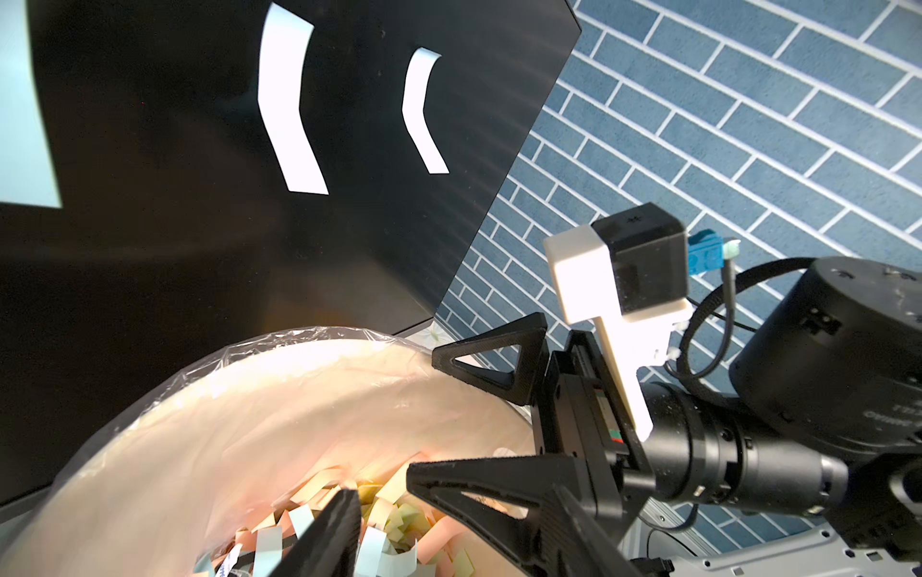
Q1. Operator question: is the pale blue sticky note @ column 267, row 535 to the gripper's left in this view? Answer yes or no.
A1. Yes

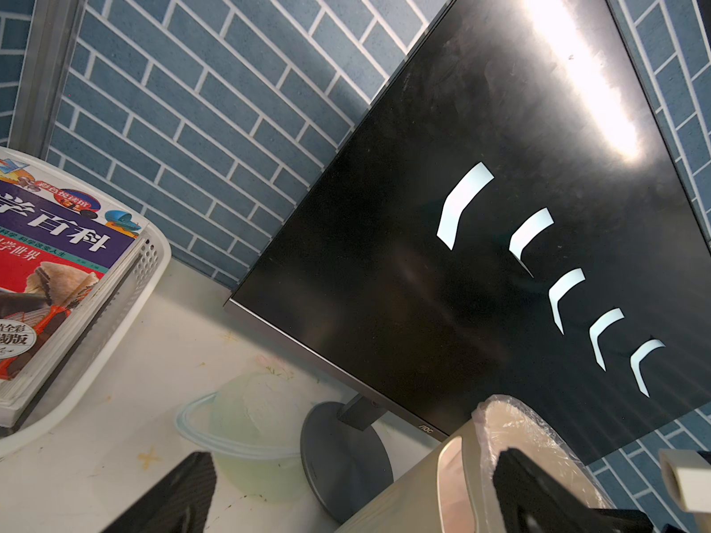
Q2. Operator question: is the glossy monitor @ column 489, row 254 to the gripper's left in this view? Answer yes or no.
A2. No

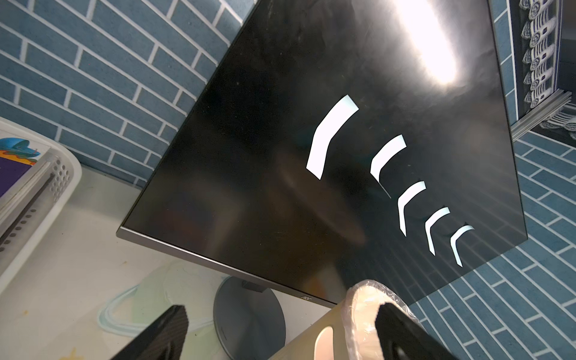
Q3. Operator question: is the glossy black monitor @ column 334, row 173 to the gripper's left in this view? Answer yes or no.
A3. No

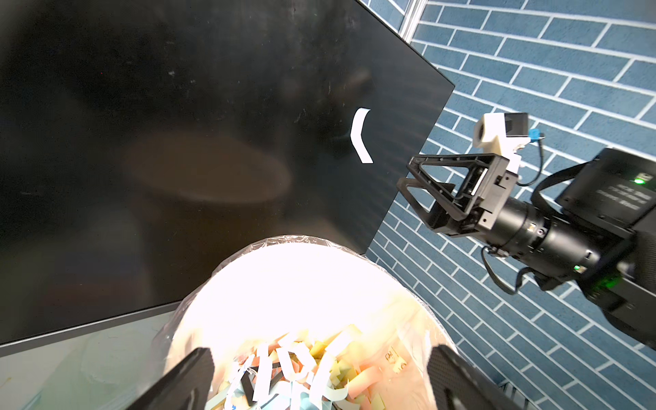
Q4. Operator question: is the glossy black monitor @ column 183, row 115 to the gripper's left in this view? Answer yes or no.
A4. Yes

